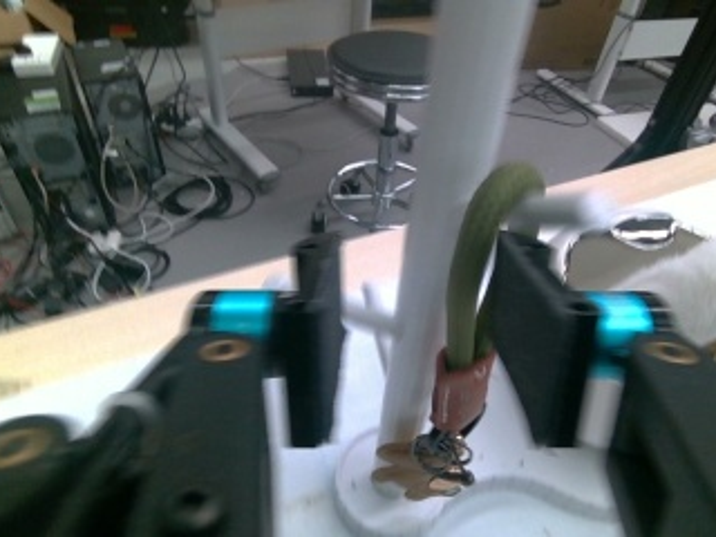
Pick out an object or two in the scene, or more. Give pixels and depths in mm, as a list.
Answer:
- white post (450, 211): 119 mm

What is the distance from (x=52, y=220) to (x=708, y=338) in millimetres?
1436

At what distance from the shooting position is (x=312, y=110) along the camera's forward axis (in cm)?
202.7

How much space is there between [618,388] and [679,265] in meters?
0.14

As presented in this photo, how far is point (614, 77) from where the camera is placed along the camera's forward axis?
2469 mm

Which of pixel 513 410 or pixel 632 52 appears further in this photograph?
pixel 632 52

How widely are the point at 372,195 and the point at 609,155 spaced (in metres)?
1.06

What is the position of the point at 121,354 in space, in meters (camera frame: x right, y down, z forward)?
(-0.154, 0.056, 0.322)

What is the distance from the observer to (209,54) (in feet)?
5.11

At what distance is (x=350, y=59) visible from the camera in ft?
3.44

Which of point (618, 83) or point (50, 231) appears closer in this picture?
point (50, 231)

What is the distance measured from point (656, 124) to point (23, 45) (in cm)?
176.4

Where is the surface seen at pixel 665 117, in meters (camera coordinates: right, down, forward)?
(0.850, -0.417, 1.301)

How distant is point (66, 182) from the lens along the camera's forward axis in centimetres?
127.0

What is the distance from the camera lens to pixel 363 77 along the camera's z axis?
39.87 inches

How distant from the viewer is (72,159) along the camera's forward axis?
1242 mm

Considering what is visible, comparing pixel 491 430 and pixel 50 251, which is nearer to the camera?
pixel 491 430

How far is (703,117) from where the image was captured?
212.7 centimetres
